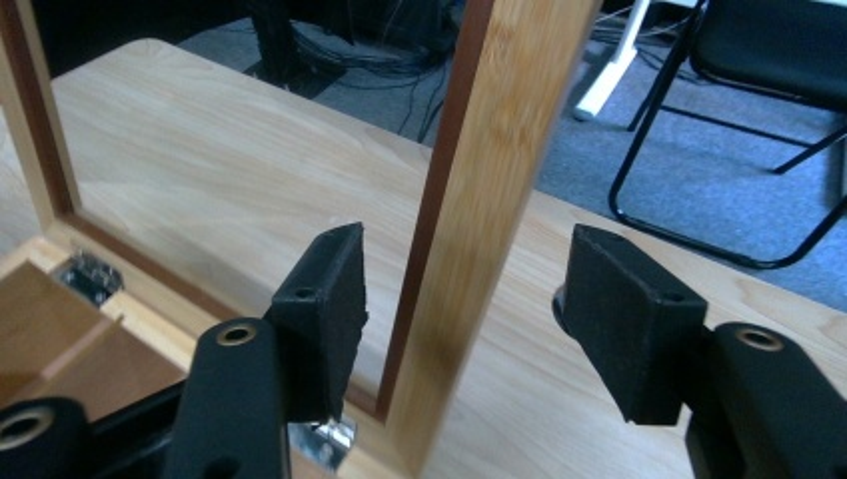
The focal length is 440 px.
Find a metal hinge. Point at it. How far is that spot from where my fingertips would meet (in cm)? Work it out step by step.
Where the fingertips would meet: at (457, 264), depth: about 11.2 cm
Metal hinge: at (86, 274), depth: about 21.0 cm
Forward = object depth - fingertip depth = 21.0 - 11.2 = 9.8 cm
Right of the fingertips: about -17.3 cm
Down from the fingertips: about 1.1 cm
Total distance = sqrt(forward^2 + right^2 + down^2) = sqrt(9.8^2 + (-17.3)^2 + 1.1^2) = 19.9 cm
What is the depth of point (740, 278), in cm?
29.7
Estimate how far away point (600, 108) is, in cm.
138.6
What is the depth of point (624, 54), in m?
1.48
